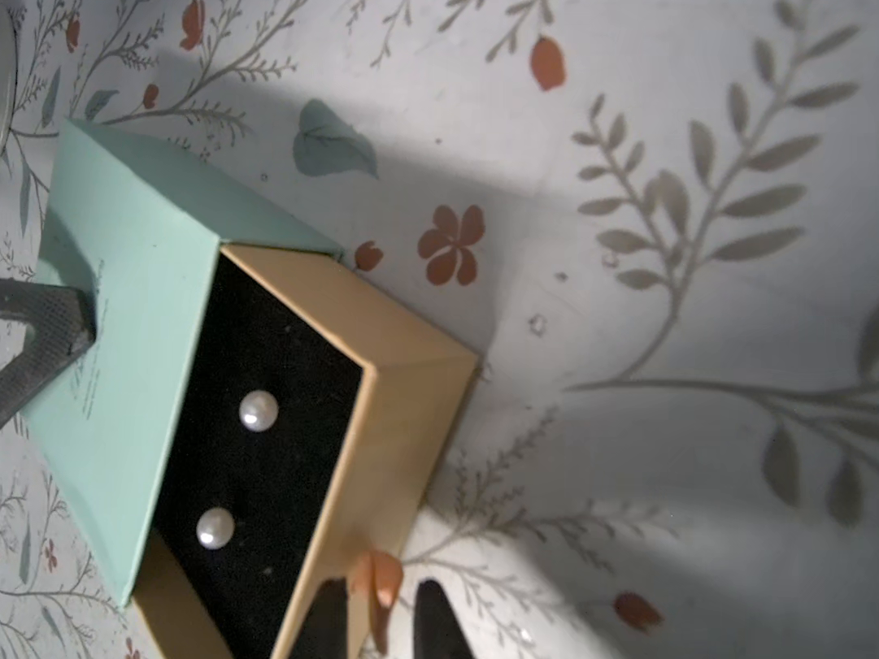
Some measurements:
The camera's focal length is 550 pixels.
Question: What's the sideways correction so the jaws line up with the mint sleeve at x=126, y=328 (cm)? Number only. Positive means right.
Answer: -6.4

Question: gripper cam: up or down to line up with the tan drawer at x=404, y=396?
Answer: up

